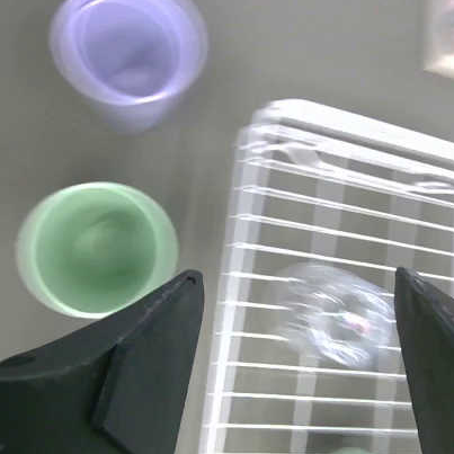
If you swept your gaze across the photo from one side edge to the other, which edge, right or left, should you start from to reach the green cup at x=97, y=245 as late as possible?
Right.

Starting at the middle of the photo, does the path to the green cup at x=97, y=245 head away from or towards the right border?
Away from.

